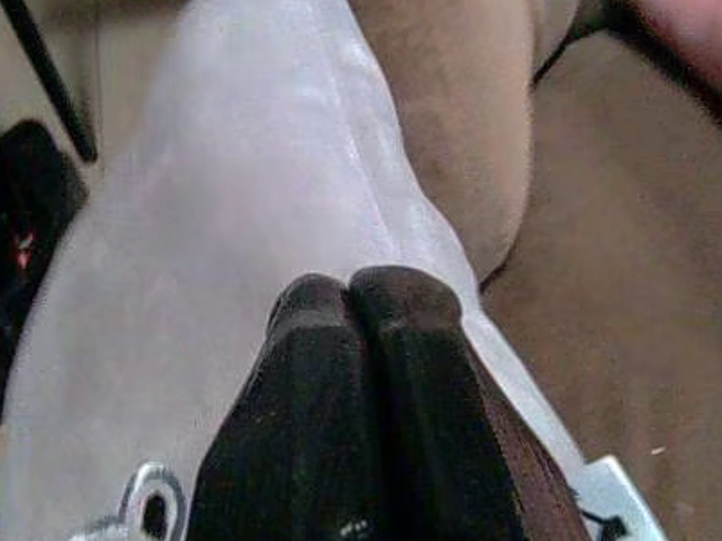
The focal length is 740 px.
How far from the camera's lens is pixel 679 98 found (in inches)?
22.60

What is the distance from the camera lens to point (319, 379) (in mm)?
68

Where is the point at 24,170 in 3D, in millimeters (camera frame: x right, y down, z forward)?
(-459, -136, 969)

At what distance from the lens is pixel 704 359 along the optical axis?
45.5cm

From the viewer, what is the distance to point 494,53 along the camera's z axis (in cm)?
37.7

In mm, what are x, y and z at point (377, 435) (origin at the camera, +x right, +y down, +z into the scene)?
(1, 14, 66)

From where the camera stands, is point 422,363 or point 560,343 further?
point 560,343

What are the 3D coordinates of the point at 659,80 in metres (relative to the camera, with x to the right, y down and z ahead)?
(0.231, -0.148, 0.589)

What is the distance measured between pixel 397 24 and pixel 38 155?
79.6 cm

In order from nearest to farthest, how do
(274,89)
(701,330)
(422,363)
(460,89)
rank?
1. (422,363)
2. (274,89)
3. (460,89)
4. (701,330)

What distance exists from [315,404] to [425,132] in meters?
0.295

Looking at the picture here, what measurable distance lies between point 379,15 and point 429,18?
0.026 metres

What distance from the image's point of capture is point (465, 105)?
0.357 metres

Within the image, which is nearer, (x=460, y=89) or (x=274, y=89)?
(x=274, y=89)

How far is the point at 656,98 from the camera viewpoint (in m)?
0.579

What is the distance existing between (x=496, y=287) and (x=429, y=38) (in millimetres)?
212

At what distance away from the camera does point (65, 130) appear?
1.098 m

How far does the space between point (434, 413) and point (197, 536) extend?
2.3 cm

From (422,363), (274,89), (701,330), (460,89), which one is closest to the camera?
(422,363)

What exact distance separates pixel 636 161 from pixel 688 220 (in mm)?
62

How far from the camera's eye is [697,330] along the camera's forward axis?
464mm

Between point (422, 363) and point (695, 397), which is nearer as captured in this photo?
point (422, 363)

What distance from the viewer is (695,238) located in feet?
1.636
